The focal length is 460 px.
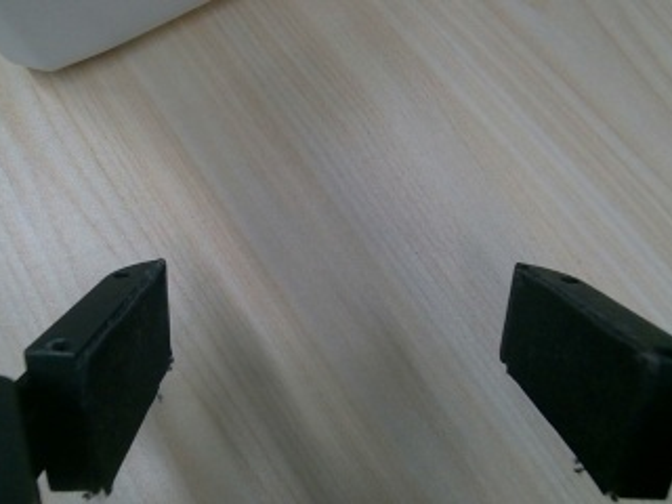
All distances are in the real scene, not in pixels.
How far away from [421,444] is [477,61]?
4.79 inches

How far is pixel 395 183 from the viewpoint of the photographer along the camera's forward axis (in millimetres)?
141

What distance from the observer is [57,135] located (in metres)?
0.127

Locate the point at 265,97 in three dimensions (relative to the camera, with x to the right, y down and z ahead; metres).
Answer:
(-0.022, -0.048, 0.141)

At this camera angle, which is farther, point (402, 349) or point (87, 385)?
point (402, 349)

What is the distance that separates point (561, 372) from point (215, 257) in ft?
0.287

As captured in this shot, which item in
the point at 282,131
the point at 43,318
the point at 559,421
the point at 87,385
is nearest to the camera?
the point at 87,385

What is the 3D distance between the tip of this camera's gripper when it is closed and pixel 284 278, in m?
0.021

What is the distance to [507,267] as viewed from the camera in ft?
0.464

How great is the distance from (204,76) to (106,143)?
0.037 meters

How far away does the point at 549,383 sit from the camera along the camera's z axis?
0.088 m

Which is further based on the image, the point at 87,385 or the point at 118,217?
the point at 118,217

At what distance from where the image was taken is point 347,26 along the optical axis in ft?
0.497

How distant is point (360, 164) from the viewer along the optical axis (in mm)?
141

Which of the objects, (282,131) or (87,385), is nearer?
(87,385)

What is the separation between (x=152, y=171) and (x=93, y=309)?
0.069 metres

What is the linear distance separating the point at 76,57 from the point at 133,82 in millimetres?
17

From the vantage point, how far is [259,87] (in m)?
0.141

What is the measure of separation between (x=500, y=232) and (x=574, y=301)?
0.064 meters

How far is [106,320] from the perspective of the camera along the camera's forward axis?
0.067 meters

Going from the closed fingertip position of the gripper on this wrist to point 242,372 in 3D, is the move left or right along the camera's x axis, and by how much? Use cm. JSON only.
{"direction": "left", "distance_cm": 2.3}

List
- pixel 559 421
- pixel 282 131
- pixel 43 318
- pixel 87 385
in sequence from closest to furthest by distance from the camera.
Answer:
pixel 87 385 < pixel 559 421 < pixel 43 318 < pixel 282 131

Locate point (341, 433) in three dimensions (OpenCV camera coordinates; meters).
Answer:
(0.001, 0.049, 0.122)

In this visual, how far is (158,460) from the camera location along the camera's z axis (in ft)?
0.369

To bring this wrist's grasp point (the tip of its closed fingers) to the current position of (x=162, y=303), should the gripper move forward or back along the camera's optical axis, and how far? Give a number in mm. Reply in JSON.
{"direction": "back", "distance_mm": 25}

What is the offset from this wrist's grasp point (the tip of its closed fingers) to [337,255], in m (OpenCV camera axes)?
(0.003, -0.008, 0.021)

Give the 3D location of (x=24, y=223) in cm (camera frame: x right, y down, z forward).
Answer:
(-8.8, -0.8, 11.9)
